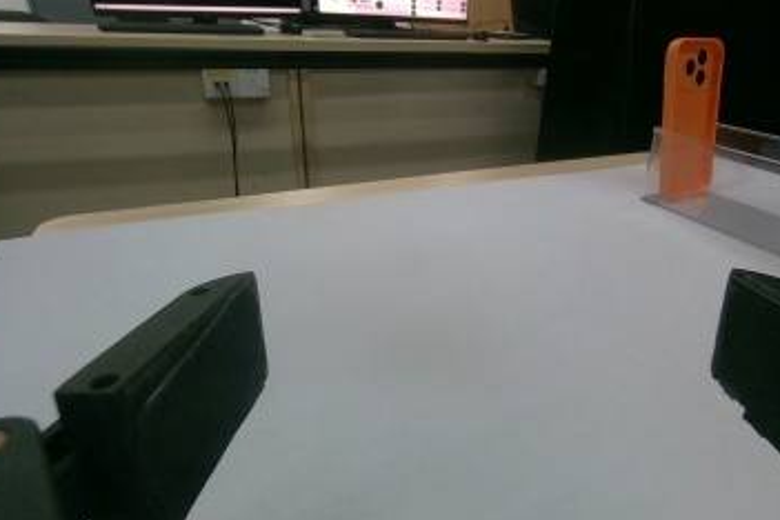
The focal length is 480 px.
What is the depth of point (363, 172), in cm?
166.7
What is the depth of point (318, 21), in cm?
167.2
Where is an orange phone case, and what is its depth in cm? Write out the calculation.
Pixel: (694, 54)
Edge pixels: (687, 197), (695, 39)
Apparent size = sqrt((695 - 687)^2 + (197 - 39)^2) = 158 px
True size ≈ 15.7 cm
Depth = focal length * true size / apparent size = 480 * 15.7 / 158 = 47.7 cm
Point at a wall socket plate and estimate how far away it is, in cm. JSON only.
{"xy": [247, 81], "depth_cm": 133.2}
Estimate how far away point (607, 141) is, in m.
1.585
